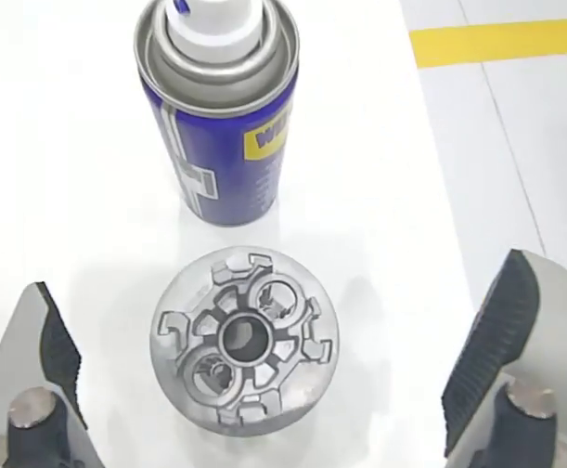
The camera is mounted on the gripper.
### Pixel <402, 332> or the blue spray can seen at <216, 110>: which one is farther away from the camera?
pixel <402, 332>

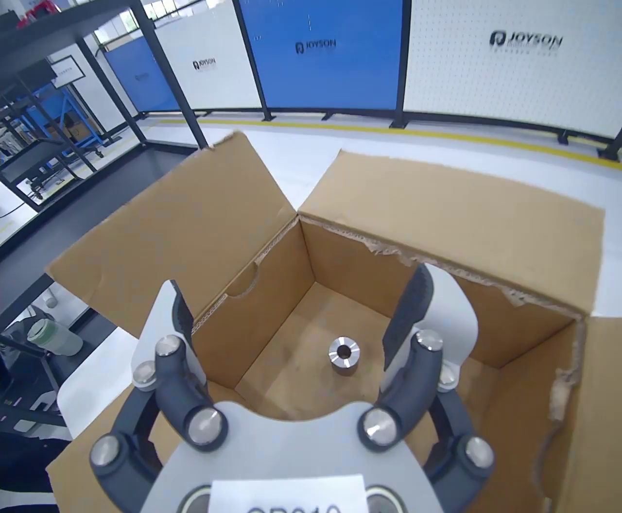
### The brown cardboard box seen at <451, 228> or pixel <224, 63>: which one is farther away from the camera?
pixel <224, 63>

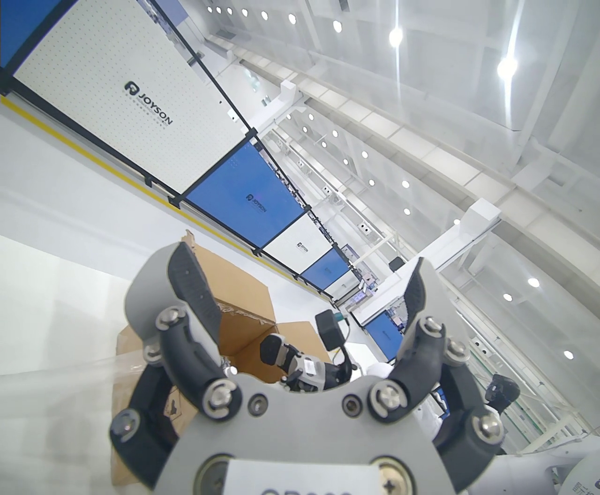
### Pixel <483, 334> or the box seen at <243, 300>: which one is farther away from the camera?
pixel <483, 334>

